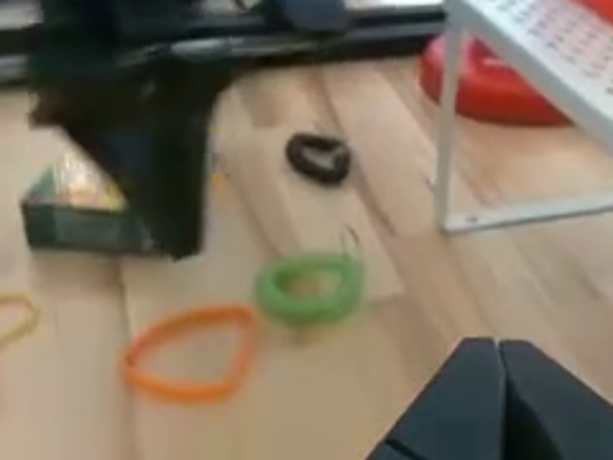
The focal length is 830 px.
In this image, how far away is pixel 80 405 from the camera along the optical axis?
0.362 metres

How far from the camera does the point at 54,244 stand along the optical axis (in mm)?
459

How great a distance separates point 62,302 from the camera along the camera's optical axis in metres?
0.423

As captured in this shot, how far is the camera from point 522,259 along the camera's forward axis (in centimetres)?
44.3

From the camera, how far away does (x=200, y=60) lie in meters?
0.317

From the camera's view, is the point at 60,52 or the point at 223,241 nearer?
the point at 60,52

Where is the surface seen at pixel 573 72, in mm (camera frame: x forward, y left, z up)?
(307, -103, 61)

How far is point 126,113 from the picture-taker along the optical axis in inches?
12.48

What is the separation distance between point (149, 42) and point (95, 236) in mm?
171

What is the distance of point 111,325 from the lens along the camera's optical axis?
406mm

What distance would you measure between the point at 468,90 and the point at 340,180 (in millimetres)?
140

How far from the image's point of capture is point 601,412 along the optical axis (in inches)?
3.07

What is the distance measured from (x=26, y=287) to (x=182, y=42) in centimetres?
18.1

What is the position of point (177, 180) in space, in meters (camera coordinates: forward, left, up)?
(0.326, 0.047, 0.019)

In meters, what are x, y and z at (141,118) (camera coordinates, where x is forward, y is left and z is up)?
(0.318, 0.059, 0.041)

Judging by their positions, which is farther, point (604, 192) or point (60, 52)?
point (604, 192)

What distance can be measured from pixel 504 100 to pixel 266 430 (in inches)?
13.14

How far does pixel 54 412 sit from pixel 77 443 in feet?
0.074

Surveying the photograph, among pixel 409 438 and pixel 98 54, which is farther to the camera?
pixel 98 54

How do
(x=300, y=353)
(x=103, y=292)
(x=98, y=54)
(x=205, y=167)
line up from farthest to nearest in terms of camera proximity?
(x=103, y=292) > (x=300, y=353) > (x=205, y=167) > (x=98, y=54)

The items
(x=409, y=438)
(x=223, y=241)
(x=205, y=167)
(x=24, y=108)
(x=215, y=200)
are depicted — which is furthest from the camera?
(x=24, y=108)

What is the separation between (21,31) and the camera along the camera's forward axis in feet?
0.999

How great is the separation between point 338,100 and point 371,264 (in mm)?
216
